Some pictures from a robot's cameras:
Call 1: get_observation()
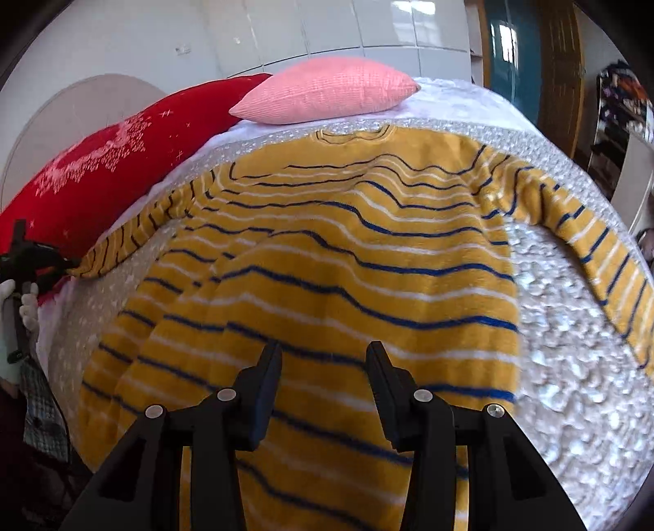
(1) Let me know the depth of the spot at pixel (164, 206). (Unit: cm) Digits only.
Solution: 31.2
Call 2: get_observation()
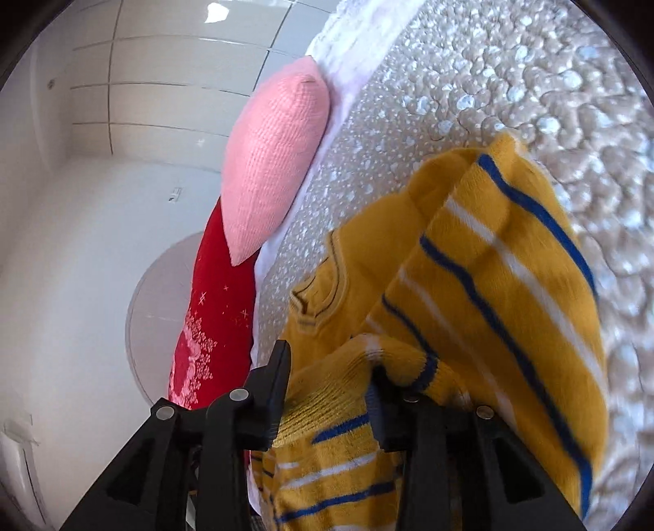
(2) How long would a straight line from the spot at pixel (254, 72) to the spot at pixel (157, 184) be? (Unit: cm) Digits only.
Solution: 118.5
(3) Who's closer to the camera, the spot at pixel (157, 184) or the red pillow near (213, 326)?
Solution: red pillow near (213, 326)
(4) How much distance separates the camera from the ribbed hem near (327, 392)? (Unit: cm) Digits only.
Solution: 9.6
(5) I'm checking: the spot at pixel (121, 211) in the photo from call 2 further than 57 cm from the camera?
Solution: yep
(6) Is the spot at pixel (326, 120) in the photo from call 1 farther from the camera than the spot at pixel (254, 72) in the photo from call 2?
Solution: nope
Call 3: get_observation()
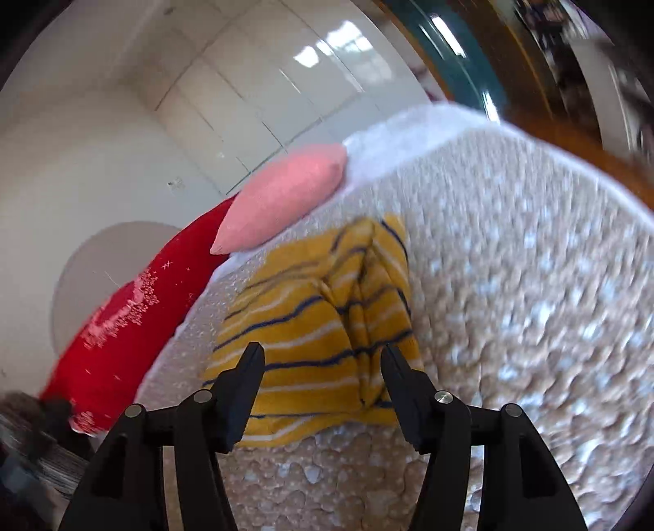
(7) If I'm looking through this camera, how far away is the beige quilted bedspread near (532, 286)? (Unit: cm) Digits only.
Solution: 12.2
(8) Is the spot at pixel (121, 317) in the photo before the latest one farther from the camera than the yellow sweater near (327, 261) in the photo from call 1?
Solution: yep
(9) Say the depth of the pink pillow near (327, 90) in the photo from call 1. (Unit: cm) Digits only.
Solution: 38.2
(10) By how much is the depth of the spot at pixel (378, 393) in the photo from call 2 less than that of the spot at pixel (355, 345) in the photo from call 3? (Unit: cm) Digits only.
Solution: 6.8
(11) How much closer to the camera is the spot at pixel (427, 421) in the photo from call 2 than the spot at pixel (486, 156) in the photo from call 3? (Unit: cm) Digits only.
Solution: 20.8
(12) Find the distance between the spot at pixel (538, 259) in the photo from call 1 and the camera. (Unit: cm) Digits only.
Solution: 14.6
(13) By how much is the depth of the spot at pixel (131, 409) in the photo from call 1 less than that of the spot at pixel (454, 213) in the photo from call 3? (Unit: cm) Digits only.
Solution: 11.7
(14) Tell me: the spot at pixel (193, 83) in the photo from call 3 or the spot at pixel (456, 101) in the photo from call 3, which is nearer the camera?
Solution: spot at pixel (193, 83) in the photo from call 3
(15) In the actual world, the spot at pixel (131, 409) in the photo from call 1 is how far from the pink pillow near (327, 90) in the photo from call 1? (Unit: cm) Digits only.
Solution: 54.2
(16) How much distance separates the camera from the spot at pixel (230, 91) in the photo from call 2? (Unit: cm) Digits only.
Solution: 137.5
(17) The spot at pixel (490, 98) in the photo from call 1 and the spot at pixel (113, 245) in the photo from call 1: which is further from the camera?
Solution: spot at pixel (490, 98) in the photo from call 1
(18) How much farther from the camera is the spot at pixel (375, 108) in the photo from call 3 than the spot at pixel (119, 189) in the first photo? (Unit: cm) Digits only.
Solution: 129.2
